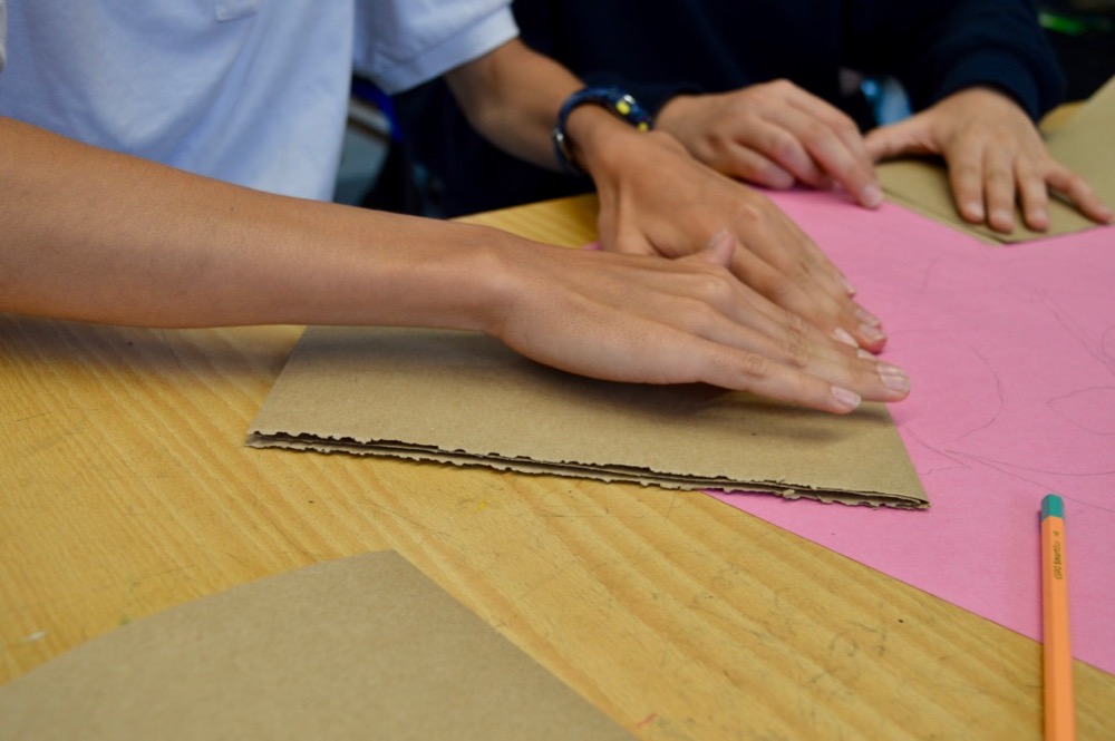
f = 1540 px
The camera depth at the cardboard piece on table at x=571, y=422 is 56.7 cm.
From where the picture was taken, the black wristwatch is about 78.8 cm away.
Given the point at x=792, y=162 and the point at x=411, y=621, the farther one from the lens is the point at x=792, y=162.
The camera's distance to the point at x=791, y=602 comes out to 50.4 cm.
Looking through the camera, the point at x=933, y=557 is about 52.5 cm away.
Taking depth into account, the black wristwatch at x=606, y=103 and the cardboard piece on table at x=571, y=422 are 27.1 cm apart.
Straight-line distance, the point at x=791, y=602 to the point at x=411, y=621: 12.4 cm.
